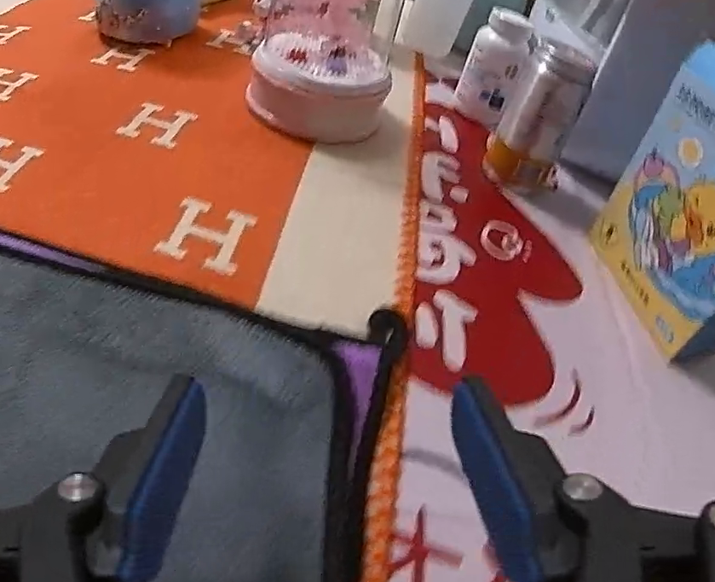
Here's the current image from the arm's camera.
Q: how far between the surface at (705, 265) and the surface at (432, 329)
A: 18.1 cm.
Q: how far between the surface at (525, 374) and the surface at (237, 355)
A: 14.9 cm.
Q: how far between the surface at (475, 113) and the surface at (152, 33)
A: 30.4 cm.
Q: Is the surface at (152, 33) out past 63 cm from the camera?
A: No.
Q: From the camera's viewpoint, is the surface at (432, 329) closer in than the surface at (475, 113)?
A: Yes.
